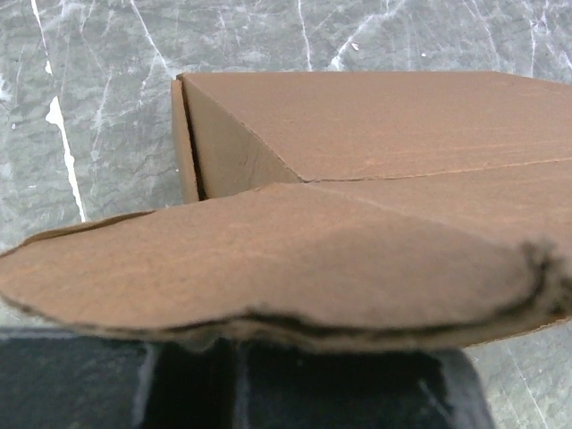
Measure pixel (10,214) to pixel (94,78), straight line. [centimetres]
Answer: 11.3 centimetres
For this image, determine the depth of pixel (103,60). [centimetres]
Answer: 28.0 centimetres
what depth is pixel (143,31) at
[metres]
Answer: 0.298 metres
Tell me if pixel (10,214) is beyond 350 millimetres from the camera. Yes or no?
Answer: No
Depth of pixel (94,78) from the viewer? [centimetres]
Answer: 27.3 centimetres
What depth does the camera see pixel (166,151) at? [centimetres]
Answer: 27.5 centimetres
